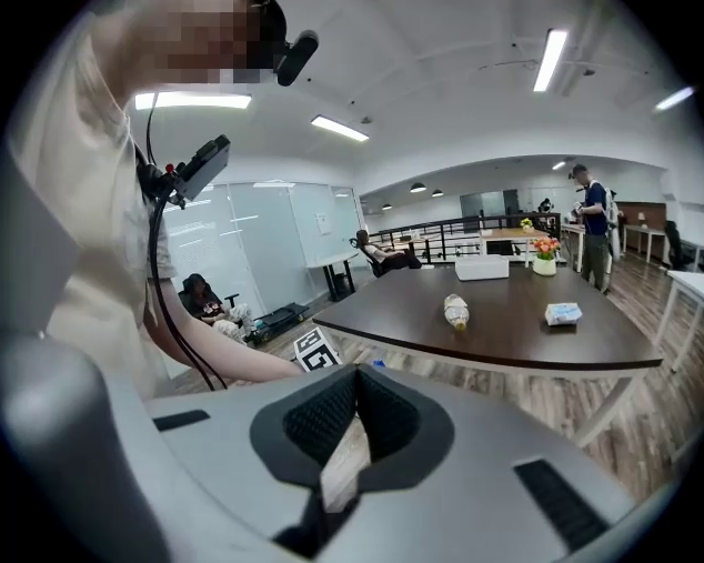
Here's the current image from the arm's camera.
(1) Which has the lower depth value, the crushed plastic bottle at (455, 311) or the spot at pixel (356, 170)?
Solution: the crushed plastic bottle at (455, 311)
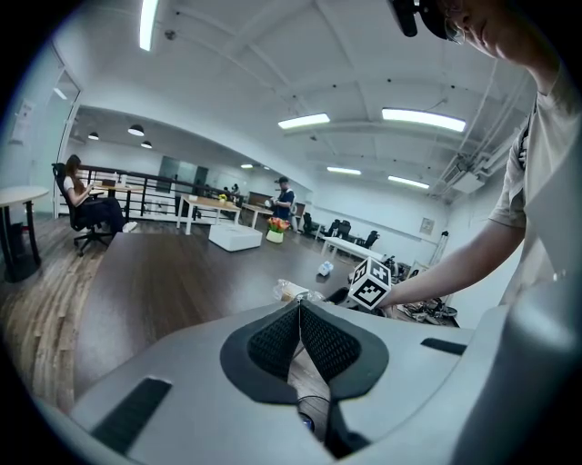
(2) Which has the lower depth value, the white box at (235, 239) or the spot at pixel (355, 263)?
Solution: the white box at (235, 239)
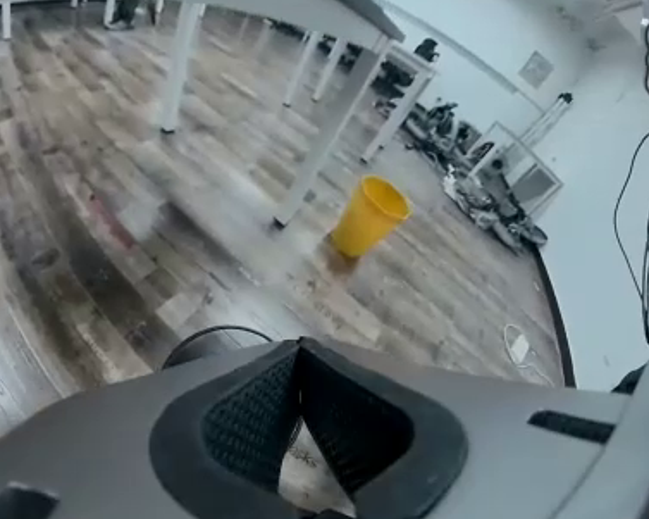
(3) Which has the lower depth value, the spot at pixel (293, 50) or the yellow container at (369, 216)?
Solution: the yellow container at (369, 216)
